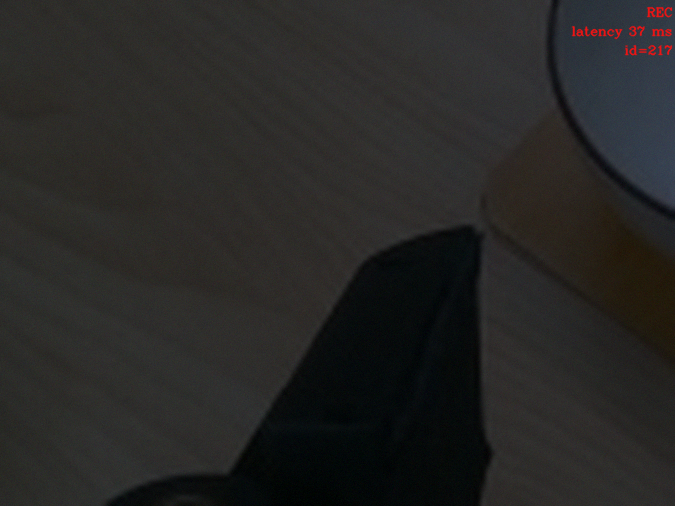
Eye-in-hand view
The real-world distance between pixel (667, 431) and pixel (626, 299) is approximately 3.8 cm.
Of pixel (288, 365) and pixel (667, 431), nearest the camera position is pixel (667, 431).
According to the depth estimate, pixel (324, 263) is 33.2 cm from the camera.
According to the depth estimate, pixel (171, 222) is 35.4 cm from the camera.
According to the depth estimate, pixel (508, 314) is 30.7 cm from the camera.
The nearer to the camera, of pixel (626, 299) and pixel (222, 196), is pixel (626, 299).
